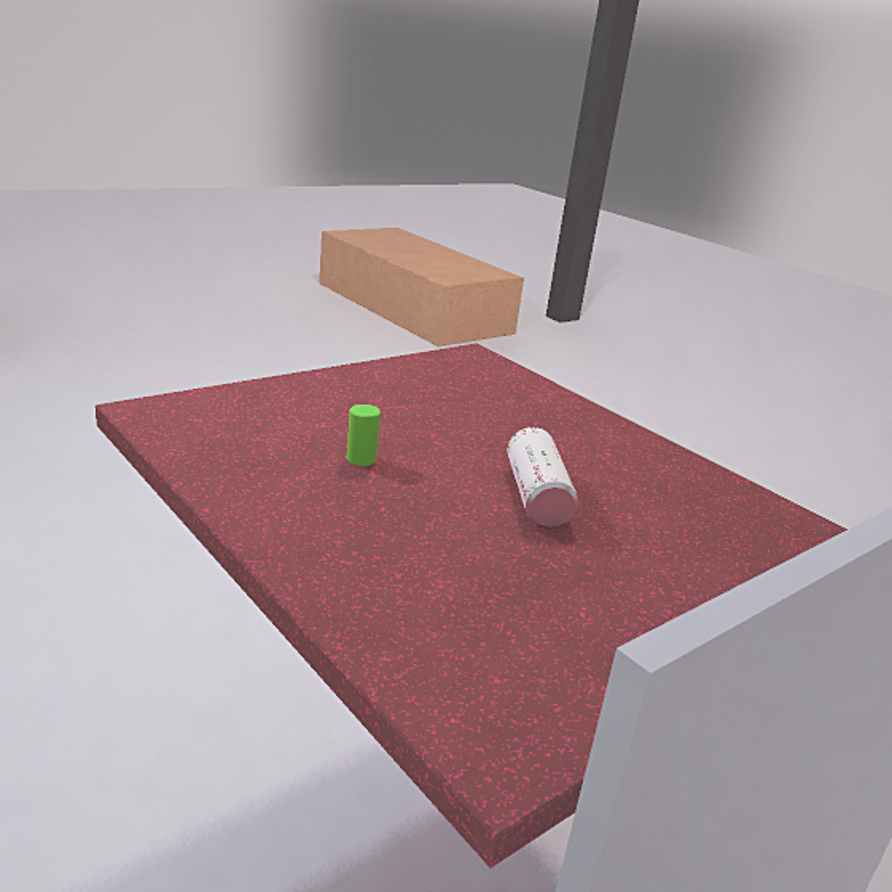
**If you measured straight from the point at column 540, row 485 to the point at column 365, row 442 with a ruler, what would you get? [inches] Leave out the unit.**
8.0

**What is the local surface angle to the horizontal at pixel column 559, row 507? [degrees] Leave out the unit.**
90

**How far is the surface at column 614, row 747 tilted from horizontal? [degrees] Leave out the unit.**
90

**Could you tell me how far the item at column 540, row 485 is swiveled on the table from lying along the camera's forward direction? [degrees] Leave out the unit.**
8

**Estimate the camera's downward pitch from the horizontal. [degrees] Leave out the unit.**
26

